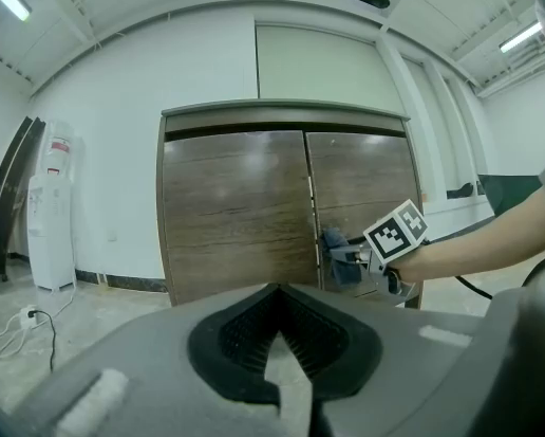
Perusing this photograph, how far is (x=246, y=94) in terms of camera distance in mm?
881

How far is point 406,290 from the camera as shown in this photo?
23.2 cm

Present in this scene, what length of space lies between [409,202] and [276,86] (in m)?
1.283

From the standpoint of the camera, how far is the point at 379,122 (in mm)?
387

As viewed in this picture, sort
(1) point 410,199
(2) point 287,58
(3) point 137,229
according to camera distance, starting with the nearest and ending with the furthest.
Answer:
(1) point 410,199, (3) point 137,229, (2) point 287,58

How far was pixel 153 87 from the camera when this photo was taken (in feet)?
2.626

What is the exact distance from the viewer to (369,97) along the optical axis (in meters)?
1.078

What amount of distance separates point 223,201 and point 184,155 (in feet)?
0.504

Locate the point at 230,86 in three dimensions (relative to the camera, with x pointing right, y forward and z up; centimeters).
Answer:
(-28.9, 86.6, 90.0)

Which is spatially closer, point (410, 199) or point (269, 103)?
point (269, 103)

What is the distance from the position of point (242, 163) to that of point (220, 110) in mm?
160

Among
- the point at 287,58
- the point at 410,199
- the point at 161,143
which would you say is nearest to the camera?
the point at 161,143

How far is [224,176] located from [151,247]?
0.845 metres

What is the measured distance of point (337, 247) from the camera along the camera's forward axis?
1.102 ft

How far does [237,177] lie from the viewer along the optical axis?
0.356 meters

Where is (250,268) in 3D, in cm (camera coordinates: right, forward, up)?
(-5.0, 36.3, -11.6)

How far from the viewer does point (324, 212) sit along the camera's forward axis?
377 millimetres

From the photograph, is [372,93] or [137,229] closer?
[137,229]

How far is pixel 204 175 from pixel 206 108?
0.595 ft

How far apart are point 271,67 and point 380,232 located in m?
1.502

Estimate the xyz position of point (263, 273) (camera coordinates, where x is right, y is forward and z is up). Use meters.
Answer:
(-0.021, 0.366, -0.130)

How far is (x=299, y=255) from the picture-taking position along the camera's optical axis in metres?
0.374

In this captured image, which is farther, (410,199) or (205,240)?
(410,199)
